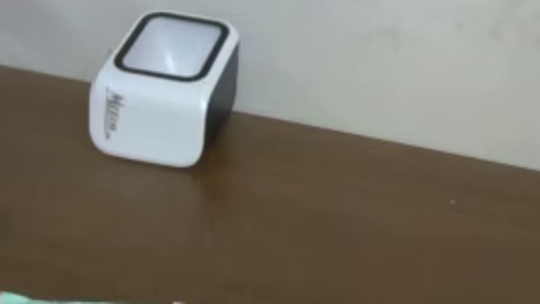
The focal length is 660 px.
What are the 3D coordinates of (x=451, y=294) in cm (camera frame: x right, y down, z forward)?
(11.7, 9.2, 40.9)

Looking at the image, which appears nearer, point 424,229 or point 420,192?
point 424,229

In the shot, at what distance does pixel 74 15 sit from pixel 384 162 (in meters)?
0.324

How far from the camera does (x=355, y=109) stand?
2.050ft

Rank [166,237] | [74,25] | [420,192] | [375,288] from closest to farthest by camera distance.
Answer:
[375,288] → [166,237] → [420,192] → [74,25]

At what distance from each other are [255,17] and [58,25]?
7.75 inches

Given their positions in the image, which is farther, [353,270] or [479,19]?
[479,19]

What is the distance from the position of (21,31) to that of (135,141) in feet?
0.767

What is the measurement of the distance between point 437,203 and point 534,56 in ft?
0.526

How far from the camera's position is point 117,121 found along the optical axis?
1.773 feet

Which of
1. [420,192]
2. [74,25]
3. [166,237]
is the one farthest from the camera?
[74,25]

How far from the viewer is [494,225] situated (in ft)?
1.619

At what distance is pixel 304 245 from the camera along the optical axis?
1.492ft

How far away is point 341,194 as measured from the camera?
523 millimetres

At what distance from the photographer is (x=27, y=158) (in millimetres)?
547

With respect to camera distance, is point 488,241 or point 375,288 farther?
point 488,241

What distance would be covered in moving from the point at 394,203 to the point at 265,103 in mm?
187

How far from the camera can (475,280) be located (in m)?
0.425

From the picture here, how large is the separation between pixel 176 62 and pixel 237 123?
3.97 inches

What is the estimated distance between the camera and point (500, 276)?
1.414 ft

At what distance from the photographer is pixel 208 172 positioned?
0.545 m

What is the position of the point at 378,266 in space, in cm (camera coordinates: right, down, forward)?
(7.3, 7.6, 43.5)

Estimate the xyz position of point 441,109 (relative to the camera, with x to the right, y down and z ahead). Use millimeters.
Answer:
(158, -40, 599)
